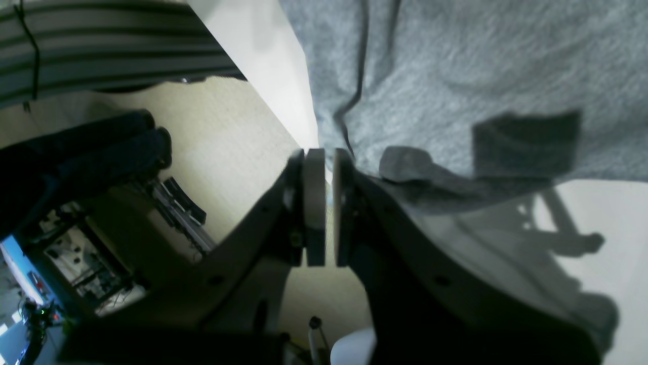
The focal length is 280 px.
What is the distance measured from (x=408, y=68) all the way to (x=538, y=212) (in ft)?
0.430

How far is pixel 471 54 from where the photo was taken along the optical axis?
168mm

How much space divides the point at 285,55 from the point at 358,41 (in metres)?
0.069

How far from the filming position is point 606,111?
0.147 metres

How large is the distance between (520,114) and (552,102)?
1.6 centimetres

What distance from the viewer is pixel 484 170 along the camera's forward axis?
0.619 ft

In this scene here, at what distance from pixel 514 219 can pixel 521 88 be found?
0.091 m

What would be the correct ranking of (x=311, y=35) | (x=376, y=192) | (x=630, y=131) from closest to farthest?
1. (x=376, y=192)
2. (x=630, y=131)
3. (x=311, y=35)

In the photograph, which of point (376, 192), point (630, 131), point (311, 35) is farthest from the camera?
point (311, 35)

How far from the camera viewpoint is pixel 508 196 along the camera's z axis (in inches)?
7.41

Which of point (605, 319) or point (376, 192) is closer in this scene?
point (376, 192)

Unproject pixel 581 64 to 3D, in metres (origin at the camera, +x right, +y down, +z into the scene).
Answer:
(0.136, -0.063, 0.145)

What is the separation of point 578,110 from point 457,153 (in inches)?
2.62

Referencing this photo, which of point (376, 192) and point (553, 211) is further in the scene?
point (553, 211)

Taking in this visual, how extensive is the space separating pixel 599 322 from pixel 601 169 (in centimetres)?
11.9

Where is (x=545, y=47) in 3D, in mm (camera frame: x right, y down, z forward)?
(121, -74, 150)

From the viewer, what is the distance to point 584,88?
14.8 cm

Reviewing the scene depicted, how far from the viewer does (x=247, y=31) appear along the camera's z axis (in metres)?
0.246

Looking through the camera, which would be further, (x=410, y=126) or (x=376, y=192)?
(x=410, y=126)

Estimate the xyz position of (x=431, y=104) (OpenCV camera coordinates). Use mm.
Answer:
(74, -54, 190)

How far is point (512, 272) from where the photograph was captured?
0.695 feet

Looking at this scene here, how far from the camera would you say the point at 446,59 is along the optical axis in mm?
175

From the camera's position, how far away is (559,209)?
0.180m
